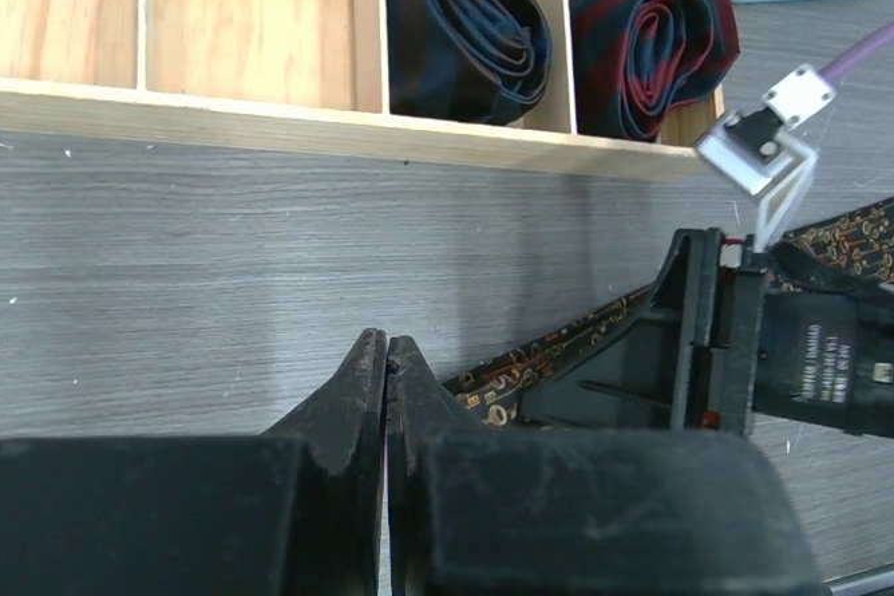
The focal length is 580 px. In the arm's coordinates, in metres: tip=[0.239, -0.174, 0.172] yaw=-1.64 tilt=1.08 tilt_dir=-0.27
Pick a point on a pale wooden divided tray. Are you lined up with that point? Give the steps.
Pale wooden divided tray: at (178, 47)
Where the gripper would land if lowered vertically: (278, 362)
Error right in the picture ≈ -0.058 m
Error up in the picture ≈ 0.155 m
Picture right, in the arm's axes = (cos(yaw), sin(yaw)) = (cos(-1.64), sin(-1.64)) = (-0.069, -0.998)
Picture up, in the arm's axes = (-sin(yaw), cos(yaw)) = (0.998, -0.069)
Move = error right × picture right + error up × picture up = -0.058 × (-0.069, -0.998) + 0.155 × (0.998, -0.069) = (0.159, 0.047) m
New position = tip + move = (0.239, -0.174) + (0.159, 0.047) = (0.398, -0.127) m
Distance to move = √(0.159² + 0.047²) = 0.166 m
Lined up (within 0.02 m)? 0.166 ≥ 0.02, so no
